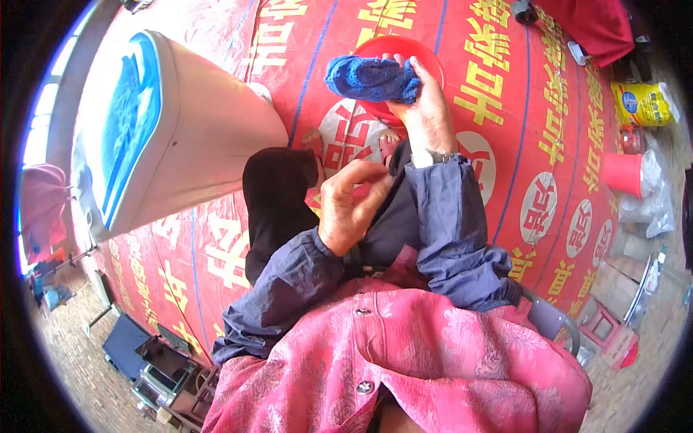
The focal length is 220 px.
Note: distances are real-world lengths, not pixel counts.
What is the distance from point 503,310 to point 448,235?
0.11 m

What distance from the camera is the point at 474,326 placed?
0.500 ft

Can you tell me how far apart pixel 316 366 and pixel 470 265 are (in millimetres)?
215

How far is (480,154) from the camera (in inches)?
34.28

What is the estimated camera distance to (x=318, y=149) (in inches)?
33.76

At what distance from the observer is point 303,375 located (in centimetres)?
14.7

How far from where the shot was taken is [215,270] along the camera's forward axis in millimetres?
1056

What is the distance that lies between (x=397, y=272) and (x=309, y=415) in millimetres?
270

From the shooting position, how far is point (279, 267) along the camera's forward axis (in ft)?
0.83

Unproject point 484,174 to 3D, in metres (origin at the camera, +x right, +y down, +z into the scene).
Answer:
(0.562, -0.203, 0.887)

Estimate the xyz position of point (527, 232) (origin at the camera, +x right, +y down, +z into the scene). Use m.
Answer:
(0.897, 0.072, 0.954)

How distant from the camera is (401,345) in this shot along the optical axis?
15.0cm

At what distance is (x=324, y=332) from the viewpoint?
0.20 meters

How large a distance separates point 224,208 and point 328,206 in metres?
0.96

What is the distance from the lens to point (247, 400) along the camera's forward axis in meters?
0.13

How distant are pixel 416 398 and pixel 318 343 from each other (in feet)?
0.35

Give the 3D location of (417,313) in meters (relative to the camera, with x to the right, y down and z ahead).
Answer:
(0.052, 0.086, 0.186)
